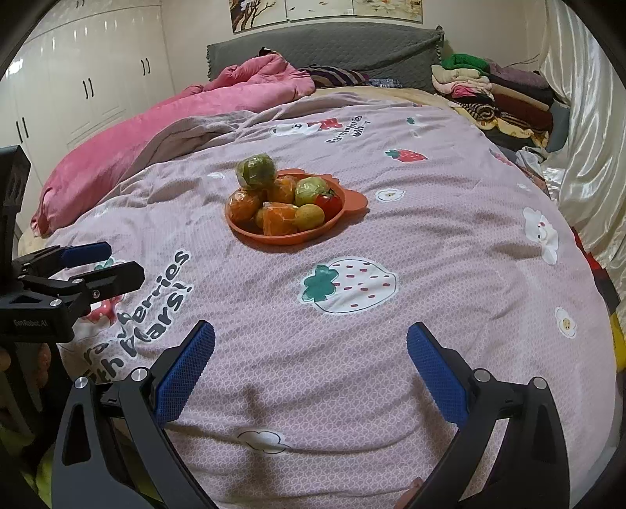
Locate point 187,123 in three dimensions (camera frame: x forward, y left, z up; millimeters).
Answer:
(431, 275, 303)

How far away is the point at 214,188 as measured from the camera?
31.5 cm

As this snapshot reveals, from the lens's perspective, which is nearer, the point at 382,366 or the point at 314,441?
the point at 314,441

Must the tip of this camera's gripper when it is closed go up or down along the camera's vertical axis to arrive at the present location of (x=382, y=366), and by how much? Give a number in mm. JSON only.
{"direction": "down", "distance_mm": 32}

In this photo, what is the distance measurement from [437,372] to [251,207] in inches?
8.96

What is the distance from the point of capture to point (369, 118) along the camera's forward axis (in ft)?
1.842

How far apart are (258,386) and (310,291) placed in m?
0.087

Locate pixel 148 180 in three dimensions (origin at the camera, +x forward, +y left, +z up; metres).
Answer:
(0.372, 0.313, 0.151)

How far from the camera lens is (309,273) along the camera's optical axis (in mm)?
204

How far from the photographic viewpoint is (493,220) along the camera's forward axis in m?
0.218

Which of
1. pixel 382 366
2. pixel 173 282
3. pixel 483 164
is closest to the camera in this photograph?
pixel 382 366

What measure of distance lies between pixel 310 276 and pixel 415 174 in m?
0.208

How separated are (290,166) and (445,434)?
1.209 ft

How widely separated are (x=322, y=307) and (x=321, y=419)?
0.279 ft

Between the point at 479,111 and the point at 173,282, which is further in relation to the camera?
the point at 479,111

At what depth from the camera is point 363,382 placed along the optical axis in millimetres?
131

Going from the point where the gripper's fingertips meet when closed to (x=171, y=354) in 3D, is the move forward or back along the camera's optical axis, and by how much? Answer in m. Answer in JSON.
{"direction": "back", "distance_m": 0.051}

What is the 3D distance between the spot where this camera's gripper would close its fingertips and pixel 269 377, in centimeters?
4.9

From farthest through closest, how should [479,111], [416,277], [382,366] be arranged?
[479,111]
[416,277]
[382,366]

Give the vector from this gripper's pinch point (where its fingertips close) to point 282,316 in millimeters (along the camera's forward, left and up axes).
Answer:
(49, 22, -8)

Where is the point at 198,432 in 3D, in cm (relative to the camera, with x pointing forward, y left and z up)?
(11.2, 7.1, -11.2)

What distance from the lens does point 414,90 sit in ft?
4.164

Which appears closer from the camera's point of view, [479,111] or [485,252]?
[485,252]

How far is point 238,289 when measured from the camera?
20.1cm

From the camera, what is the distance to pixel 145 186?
1.178 ft

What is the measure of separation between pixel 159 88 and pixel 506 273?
10.588ft

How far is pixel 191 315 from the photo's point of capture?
185 millimetres
